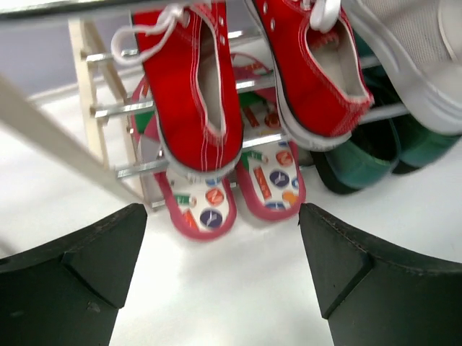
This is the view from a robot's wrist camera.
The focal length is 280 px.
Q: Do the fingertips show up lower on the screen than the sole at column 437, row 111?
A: Yes.
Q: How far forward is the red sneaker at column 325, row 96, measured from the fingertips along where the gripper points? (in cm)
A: About 8.3 cm.
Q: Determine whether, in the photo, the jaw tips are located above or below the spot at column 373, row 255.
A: Above.
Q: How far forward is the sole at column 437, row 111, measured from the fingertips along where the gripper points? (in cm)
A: About 11.6 cm.
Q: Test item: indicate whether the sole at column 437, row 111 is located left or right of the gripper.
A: Right.
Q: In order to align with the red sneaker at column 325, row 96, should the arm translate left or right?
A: Right.
